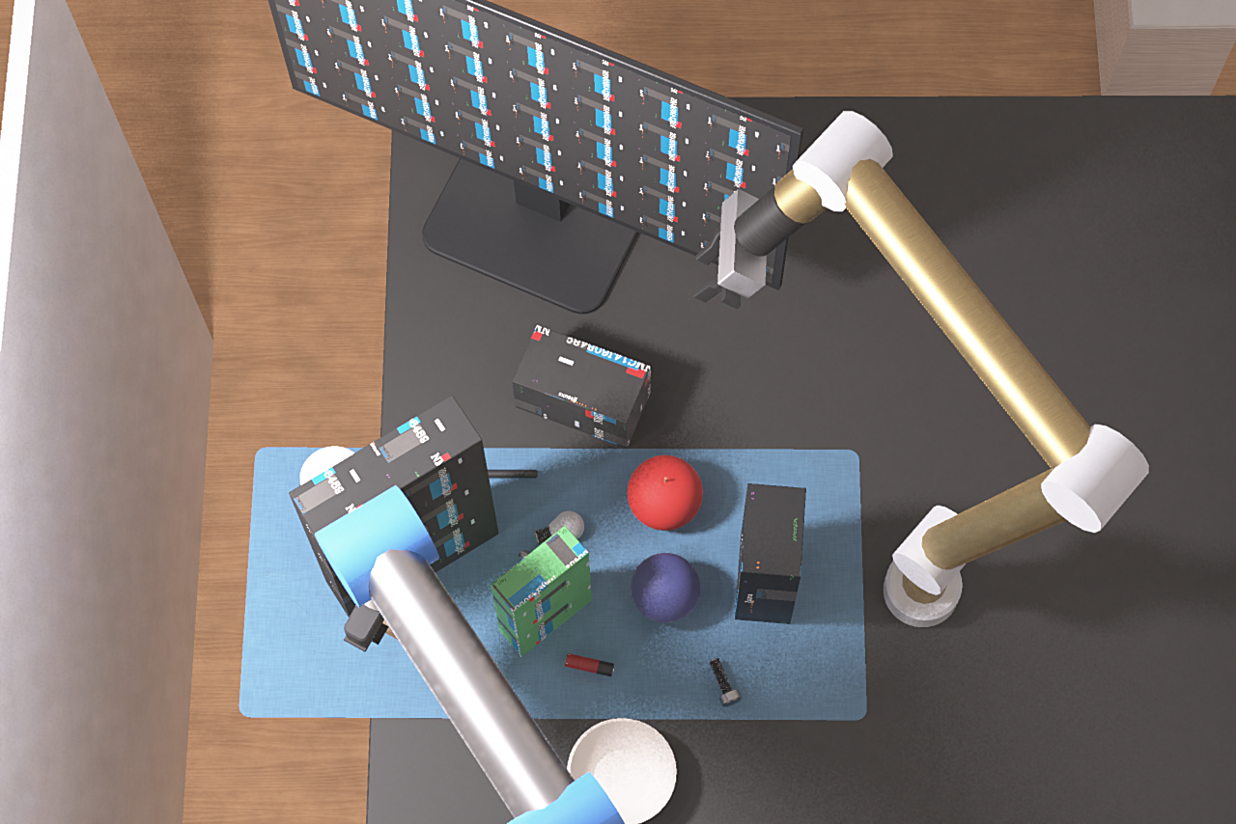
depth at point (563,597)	2.44 m.
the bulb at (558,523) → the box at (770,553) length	0.27 m.
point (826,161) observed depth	2.10 m.
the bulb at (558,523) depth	2.53 m.
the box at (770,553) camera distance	2.37 m.
